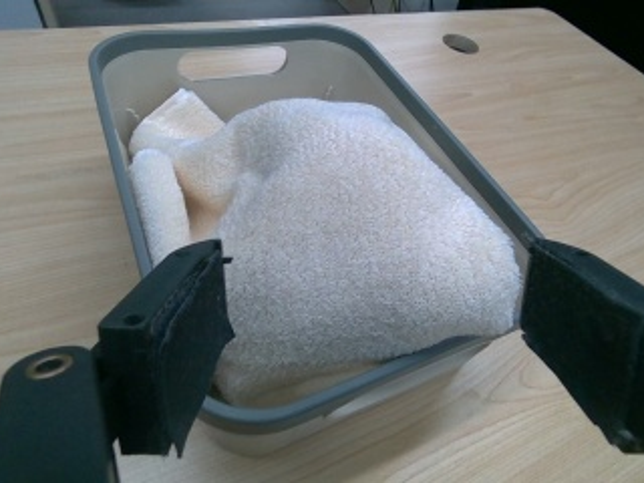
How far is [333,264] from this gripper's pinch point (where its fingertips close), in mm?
47

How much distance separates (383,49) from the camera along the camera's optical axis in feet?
1.71

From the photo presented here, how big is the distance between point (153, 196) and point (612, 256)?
1.170 ft

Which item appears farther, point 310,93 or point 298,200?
point 310,93

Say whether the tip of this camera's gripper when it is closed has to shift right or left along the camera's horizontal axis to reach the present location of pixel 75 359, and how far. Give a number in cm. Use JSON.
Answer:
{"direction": "left", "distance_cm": 4.8}

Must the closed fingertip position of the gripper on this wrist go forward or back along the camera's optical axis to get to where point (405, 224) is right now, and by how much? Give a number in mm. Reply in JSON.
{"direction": "forward", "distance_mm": 45}

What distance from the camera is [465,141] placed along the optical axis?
427 mm

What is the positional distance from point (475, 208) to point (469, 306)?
43 millimetres

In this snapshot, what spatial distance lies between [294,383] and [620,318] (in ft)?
0.45

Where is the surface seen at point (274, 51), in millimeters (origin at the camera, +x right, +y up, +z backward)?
(-51, 206, -474)

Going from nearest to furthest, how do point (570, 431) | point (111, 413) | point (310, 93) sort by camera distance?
point (111, 413), point (570, 431), point (310, 93)

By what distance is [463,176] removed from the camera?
264 mm

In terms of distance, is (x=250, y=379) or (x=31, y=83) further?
(x=31, y=83)

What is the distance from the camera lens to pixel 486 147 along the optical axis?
425 millimetres

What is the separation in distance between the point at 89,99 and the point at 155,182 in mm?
219

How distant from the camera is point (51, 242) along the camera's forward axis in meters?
0.28

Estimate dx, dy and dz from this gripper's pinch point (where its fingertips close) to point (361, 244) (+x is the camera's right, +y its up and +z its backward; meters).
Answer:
(0.002, 0.006, -0.045)

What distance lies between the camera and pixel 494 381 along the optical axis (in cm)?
27.0

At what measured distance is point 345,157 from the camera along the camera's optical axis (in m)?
0.17

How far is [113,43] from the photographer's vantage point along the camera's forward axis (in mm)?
278

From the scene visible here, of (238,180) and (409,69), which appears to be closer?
(238,180)

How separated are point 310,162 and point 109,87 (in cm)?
17.8

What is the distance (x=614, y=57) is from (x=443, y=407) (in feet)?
2.04

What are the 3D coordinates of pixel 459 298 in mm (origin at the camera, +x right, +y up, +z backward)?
(49, -20, -153)

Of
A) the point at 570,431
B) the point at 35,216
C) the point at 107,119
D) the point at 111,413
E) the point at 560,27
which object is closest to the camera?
the point at 111,413

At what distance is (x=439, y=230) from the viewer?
6.33 inches

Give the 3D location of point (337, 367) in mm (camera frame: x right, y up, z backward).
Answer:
(6, -50, -175)
